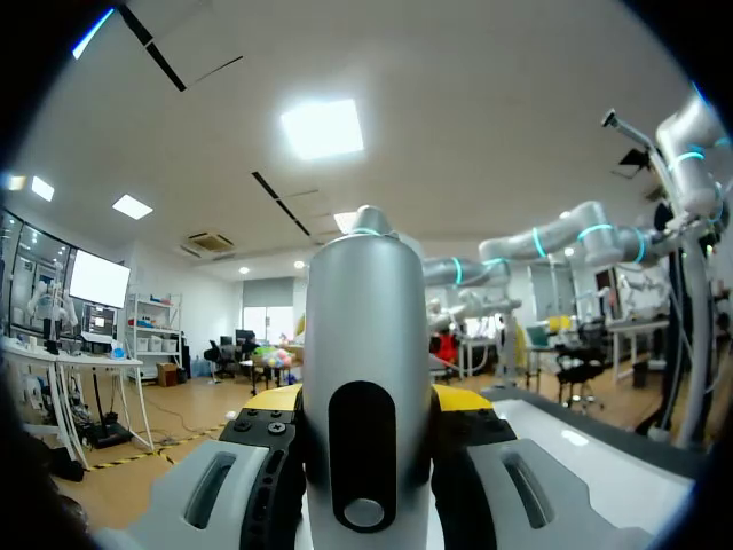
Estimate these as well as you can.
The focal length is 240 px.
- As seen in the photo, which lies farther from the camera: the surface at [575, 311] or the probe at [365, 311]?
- The surface at [575, 311].
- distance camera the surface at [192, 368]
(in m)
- 3.926 metres.
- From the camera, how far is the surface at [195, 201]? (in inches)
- 92.6 inches.
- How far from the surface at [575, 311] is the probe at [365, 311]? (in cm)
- 570.9 centimetres.
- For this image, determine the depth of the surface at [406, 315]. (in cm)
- 8.9 centimetres.
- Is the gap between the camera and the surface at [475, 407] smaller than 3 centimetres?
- No.
